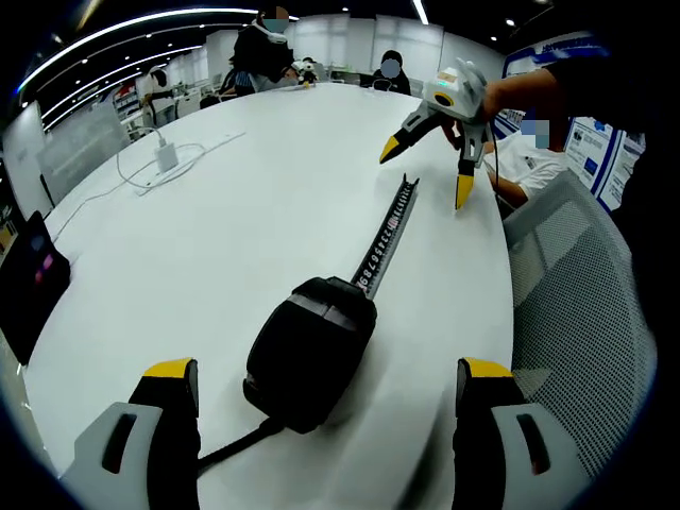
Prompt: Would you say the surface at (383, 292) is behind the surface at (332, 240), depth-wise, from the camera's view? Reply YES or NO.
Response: NO

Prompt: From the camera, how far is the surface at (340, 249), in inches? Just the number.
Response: 9.3

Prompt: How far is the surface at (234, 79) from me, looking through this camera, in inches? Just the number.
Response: 41.6

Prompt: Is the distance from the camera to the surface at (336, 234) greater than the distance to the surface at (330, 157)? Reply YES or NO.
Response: NO

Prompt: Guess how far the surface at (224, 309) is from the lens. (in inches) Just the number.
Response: 7.1

